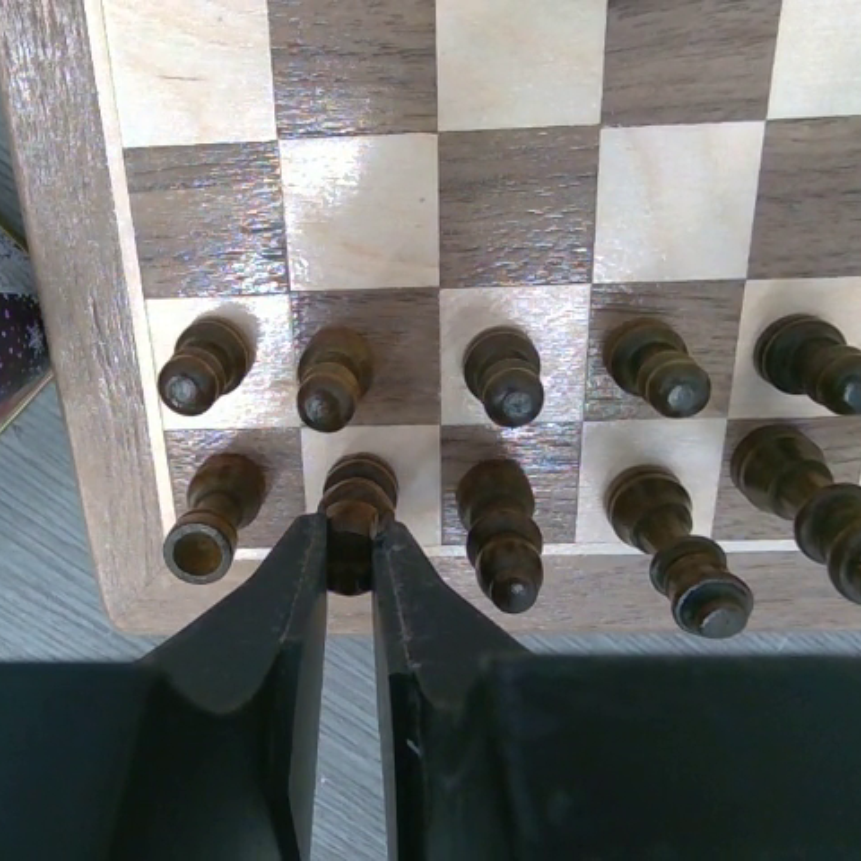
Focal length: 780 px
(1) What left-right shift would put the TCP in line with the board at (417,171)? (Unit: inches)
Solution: 0.5 inches to the right.
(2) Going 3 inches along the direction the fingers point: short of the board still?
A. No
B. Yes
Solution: A
